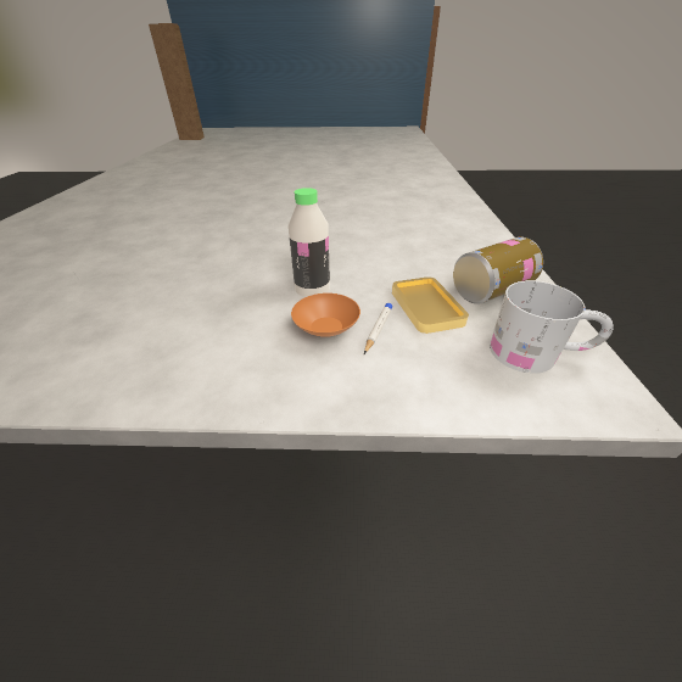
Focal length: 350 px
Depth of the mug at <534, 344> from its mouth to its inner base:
7.5 cm
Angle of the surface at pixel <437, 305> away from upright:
90 degrees
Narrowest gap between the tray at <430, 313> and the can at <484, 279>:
1.8 cm
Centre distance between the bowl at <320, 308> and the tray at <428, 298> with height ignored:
15.3 cm
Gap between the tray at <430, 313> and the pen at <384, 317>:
1.5 cm
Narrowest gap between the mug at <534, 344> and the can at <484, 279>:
4.7 cm
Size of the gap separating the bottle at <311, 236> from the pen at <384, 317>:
9.6 cm
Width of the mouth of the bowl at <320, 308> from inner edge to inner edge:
8.7 cm
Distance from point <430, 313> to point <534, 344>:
14.3 cm
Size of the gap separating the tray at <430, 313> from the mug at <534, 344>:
3.9 cm
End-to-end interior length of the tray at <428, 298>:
10.3 cm
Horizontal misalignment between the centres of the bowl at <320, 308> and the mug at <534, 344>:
24.7 cm
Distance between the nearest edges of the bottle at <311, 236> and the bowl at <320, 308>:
3.6 cm
